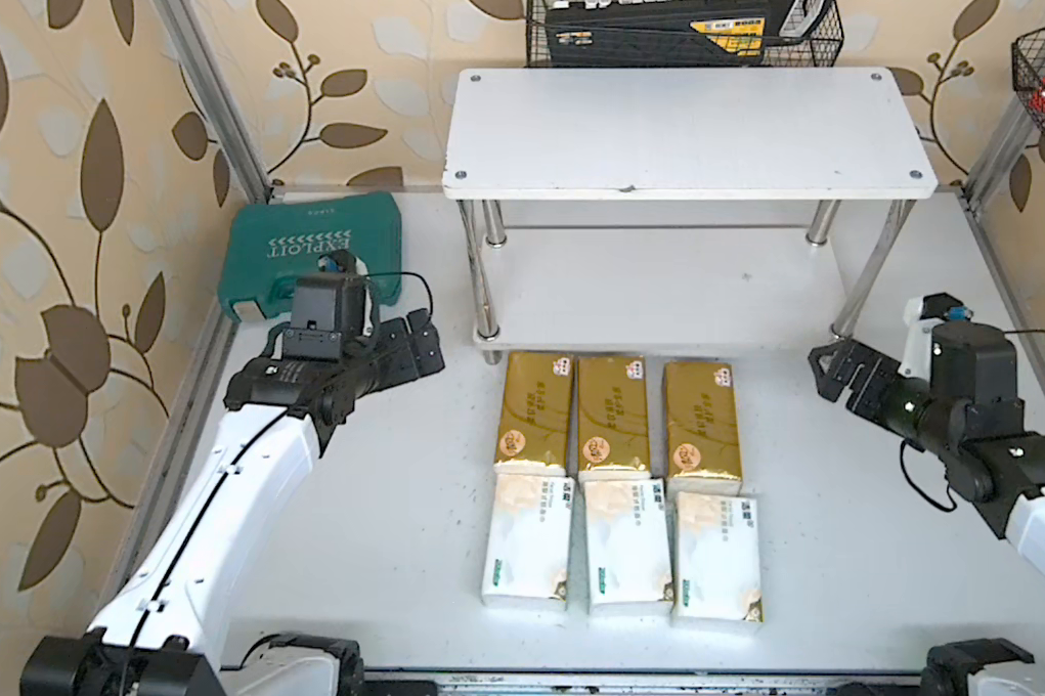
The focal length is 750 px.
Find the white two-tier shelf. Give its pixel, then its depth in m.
(742, 206), 1.228 m
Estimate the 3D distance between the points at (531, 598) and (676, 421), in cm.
25.6
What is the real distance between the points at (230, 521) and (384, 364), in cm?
26.8
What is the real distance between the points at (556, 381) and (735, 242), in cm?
34.1
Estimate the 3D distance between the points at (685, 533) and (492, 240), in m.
0.48
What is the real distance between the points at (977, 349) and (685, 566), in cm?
38.4
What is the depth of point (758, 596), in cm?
79.2
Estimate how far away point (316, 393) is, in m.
0.56
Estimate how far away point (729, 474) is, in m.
0.85
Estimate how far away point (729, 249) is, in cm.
107.2
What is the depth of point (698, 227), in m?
1.08
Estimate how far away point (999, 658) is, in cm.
65.7
